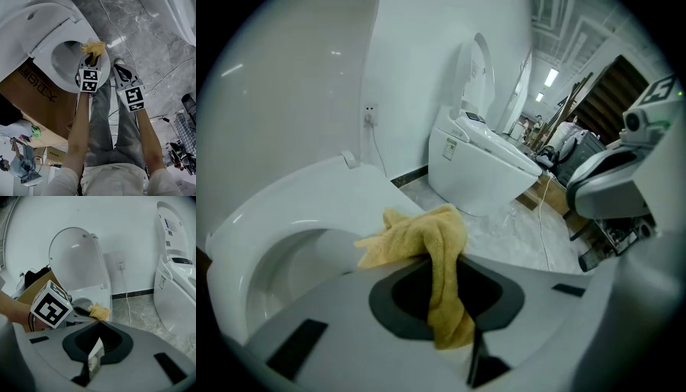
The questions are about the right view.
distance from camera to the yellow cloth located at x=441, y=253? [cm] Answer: It's 9.0 centimetres away.
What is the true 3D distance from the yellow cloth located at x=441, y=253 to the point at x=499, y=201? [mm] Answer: My estimate is 613 millimetres.
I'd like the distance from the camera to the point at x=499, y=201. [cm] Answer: Its depth is about 61.0 centimetres.
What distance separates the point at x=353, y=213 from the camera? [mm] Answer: 113 millimetres from the camera.
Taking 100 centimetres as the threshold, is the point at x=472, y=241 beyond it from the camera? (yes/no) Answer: No.
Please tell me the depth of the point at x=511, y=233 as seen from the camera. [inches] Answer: 28.3 inches, roughly.
